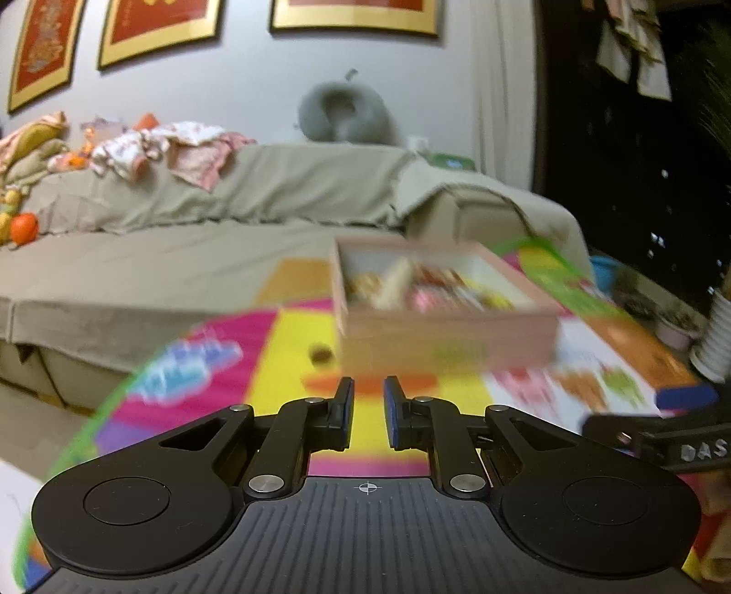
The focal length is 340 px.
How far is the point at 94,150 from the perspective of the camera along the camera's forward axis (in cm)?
94.8

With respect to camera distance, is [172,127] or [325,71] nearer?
[172,127]

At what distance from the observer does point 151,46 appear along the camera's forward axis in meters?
0.97

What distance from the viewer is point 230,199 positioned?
109.9cm

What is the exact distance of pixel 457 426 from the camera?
0.272 feet

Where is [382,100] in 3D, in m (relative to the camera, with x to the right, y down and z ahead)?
(0.063, -0.784, 1.165)

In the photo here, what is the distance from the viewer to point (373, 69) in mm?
1140

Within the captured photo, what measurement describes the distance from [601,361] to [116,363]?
35.68 inches

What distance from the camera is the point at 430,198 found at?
726mm

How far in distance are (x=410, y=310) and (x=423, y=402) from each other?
0.15 meters

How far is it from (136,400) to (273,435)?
8.38 inches

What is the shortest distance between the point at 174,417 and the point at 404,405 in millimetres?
188

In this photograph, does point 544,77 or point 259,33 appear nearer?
point 544,77

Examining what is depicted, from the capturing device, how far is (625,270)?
2.07 meters

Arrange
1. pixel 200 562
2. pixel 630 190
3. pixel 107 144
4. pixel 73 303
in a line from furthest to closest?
pixel 630 190 > pixel 107 144 > pixel 73 303 > pixel 200 562

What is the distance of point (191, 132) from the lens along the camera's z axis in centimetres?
101.2

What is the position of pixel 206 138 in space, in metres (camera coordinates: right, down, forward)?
(-0.559, -0.574, 1.007)

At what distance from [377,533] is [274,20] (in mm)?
1569

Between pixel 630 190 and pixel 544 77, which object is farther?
pixel 630 190

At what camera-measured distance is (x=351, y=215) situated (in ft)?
3.73

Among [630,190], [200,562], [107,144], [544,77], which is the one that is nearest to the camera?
[200,562]

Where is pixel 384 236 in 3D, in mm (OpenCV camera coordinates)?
(55, -198, 1025)

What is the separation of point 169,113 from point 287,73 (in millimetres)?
550
